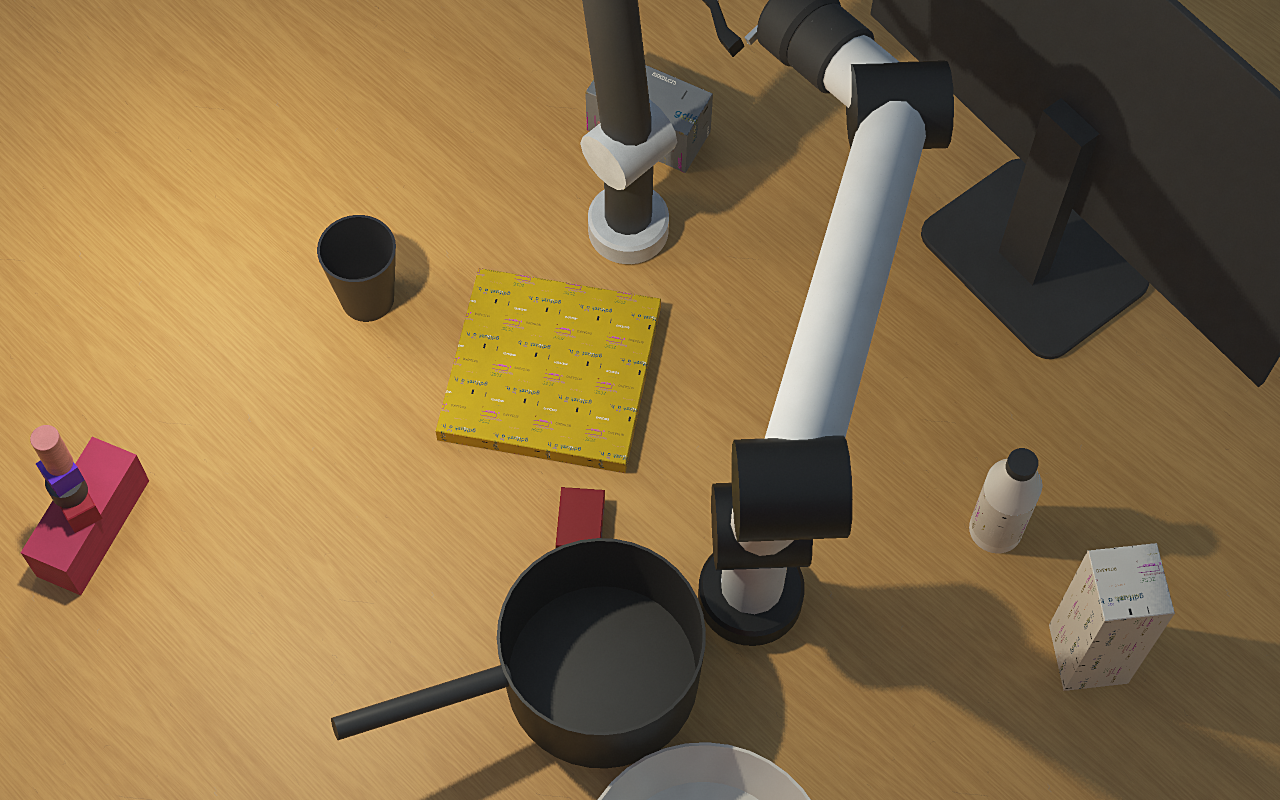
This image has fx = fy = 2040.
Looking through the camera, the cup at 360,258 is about 223cm away.
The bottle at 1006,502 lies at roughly 201cm from the camera.
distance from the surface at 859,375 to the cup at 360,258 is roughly 73cm
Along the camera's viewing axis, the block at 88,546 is 206cm out.
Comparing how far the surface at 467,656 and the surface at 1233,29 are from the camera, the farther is the surface at 1233,29.
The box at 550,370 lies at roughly 218cm from the camera.
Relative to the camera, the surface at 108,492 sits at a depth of 207cm.
